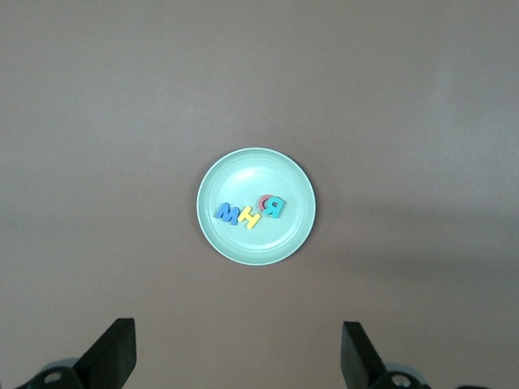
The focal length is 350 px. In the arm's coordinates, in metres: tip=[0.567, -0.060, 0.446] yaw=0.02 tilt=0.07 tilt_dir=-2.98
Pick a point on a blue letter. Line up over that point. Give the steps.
Blue letter: pixel (229, 213)
Going straight down, the gripper lands at: (272, 218)
Gap right in the picture ≈ -0.076 m
Gap up in the picture ≈ 0.009 m
Picture right, in the arm's axes = (cos(yaw), sin(yaw)) = (cos(0.02), sin(0.02)) = (1.000, 0.020)
Picture up, in the arm's axes = (-sin(yaw), cos(yaw)) = (-0.020, 1.000)
Move = gap right × picture right + gap up × picture up = -0.076 × (1.000, 0.020) + 0.009 × (-0.020, 1.000) = (-0.076, 0.007) m
Target = tip + move = (0.567, -0.060) + (-0.076, 0.007) = (0.491, -0.053) m
Distance to move = √((-0.076)² + 0.007²) = 0.076 m
Already lined up (within 0.02 m)? 0.076 ≥ 0.02, so no
